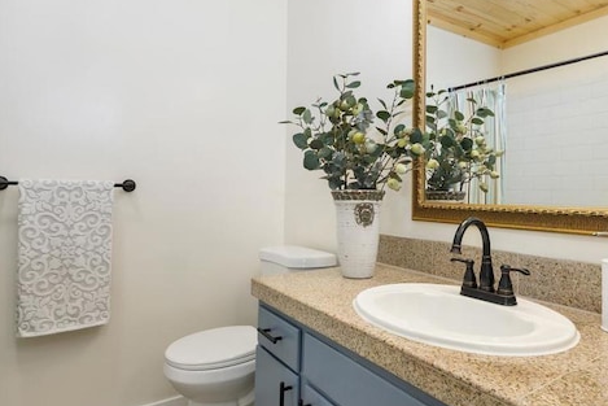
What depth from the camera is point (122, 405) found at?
6.26 feet

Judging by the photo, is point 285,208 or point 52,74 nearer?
point 52,74

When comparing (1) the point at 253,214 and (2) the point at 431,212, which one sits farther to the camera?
(1) the point at 253,214

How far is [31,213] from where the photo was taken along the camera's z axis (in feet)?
5.45

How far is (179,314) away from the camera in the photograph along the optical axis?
2028 mm

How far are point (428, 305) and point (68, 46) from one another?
183 centimetres

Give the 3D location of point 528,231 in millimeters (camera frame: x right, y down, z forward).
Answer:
(641, 81, 1075)

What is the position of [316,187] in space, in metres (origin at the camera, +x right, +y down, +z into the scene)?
(0.07, -0.08, 2.03)

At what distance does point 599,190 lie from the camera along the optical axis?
0.92m

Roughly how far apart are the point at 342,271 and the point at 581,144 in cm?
80

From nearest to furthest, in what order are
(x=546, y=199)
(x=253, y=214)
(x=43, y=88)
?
(x=546, y=199) → (x=43, y=88) → (x=253, y=214)

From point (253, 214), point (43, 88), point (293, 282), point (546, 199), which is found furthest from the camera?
point (253, 214)

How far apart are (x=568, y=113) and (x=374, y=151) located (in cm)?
57

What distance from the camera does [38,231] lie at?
1676mm

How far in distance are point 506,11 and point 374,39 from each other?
2.01ft

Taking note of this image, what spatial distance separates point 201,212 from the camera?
208 cm

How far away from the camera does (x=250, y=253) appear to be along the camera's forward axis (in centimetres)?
221

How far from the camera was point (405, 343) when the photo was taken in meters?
0.76

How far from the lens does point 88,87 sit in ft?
5.97

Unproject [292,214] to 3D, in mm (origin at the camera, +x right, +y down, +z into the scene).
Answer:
(-61, 66, 2241)

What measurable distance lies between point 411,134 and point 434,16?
46cm

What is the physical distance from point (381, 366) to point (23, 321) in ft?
5.11

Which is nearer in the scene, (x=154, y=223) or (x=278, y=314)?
(x=278, y=314)
